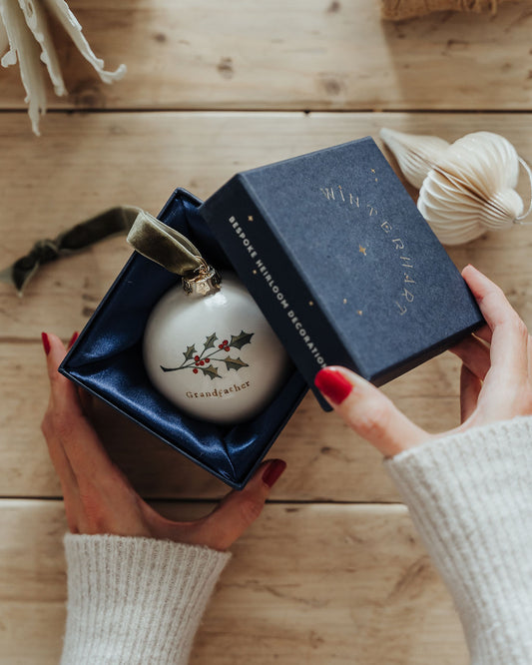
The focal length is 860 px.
The navy blue gift box at column 302, row 288 measures 12.0 cm across.
The overall length of the navy blue gift box at column 302, row 288 works out to 18.5 cm.
The real-world width of the ribbon loop at column 165, row 246 is close to 1.8 cm.
